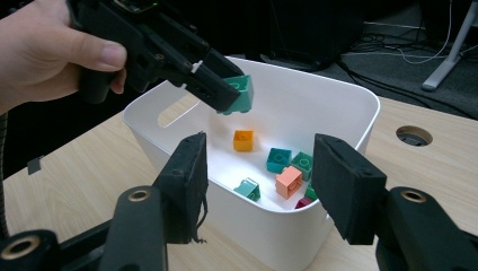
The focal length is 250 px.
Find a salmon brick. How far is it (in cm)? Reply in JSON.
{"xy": [289, 181], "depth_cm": 32.4}
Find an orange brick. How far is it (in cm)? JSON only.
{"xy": [242, 139], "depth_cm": 40.8}
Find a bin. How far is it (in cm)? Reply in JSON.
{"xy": [338, 96], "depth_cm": 28.4}
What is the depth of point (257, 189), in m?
0.329
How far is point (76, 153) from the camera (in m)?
0.492
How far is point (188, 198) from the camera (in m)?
0.072
